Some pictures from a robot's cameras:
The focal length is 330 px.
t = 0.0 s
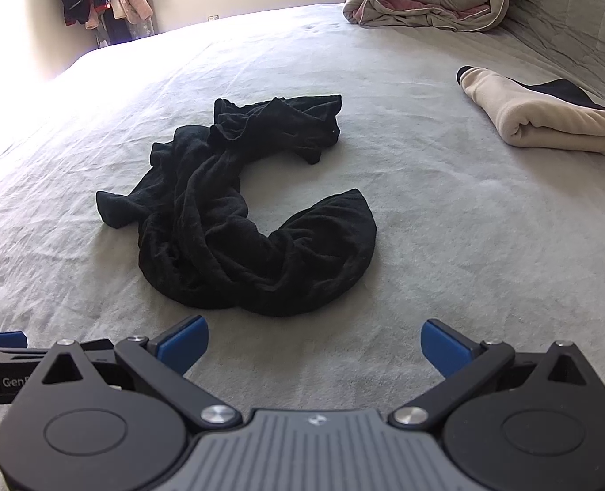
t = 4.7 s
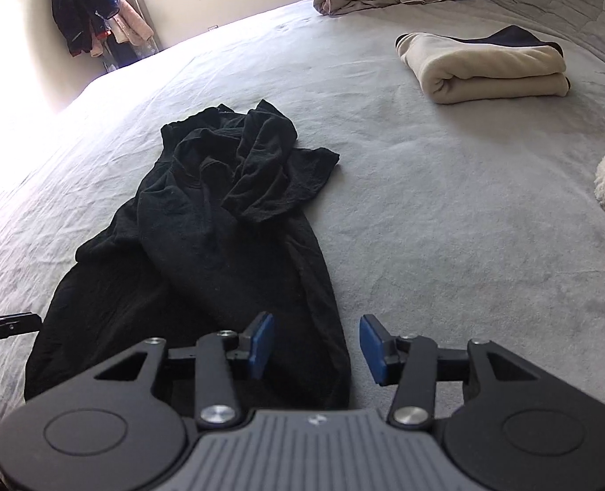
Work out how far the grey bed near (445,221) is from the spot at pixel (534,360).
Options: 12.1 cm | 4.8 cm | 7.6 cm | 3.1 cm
12.1 cm

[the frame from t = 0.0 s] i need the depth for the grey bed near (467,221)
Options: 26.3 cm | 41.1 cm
26.3 cm

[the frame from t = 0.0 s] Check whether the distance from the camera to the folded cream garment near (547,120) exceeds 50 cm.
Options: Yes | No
No

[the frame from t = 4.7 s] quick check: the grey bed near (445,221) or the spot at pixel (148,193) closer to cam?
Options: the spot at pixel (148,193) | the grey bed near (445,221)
the grey bed near (445,221)

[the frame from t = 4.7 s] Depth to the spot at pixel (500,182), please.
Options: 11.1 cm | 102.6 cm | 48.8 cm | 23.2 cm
23.2 cm

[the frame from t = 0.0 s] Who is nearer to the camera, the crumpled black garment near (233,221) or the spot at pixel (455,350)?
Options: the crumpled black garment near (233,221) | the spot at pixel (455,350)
the spot at pixel (455,350)

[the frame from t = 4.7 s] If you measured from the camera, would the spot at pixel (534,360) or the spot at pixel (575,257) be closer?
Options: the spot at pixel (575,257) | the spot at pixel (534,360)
the spot at pixel (534,360)

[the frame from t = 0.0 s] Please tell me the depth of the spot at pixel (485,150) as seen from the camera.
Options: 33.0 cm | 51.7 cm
33.0 cm

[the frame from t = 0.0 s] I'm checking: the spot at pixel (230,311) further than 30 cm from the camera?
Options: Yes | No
No

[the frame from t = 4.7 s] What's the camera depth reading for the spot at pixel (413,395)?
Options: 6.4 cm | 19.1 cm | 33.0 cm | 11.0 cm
6.4 cm

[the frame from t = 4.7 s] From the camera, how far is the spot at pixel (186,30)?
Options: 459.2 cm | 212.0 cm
212.0 cm

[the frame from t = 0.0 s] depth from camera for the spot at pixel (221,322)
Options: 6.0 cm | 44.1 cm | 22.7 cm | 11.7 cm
22.7 cm

